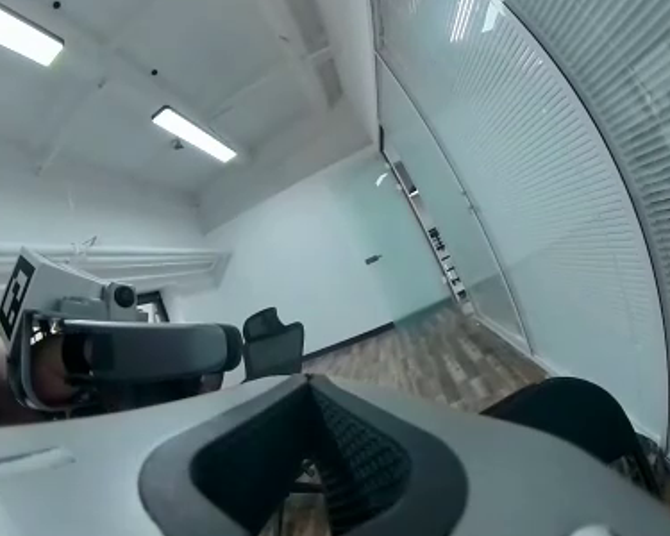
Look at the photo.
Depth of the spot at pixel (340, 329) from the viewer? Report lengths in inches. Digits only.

162.8

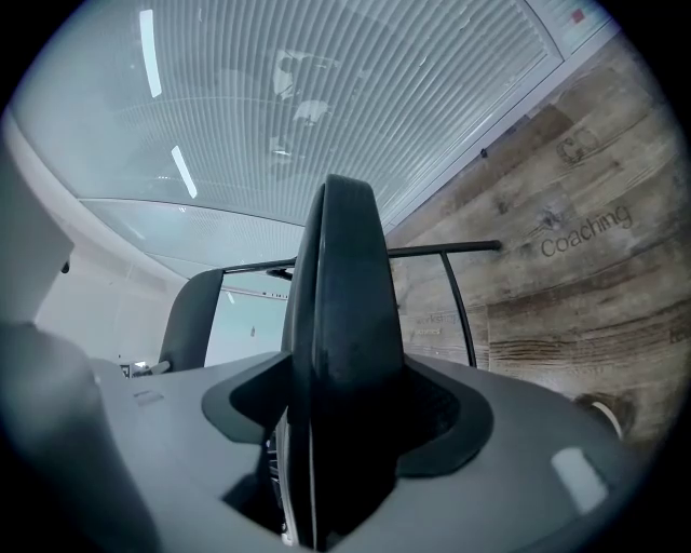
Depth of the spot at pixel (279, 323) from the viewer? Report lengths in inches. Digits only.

147.7

